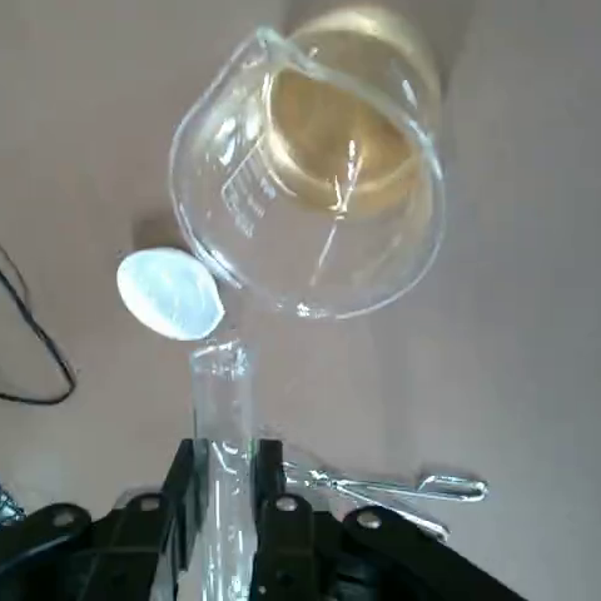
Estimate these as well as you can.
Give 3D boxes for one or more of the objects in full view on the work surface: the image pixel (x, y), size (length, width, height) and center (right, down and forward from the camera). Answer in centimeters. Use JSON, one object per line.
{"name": "glass beaker", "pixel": [307, 177], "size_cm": [7.6, 7.2, 9.7], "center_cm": [1.1, -5.6, 17.1]}

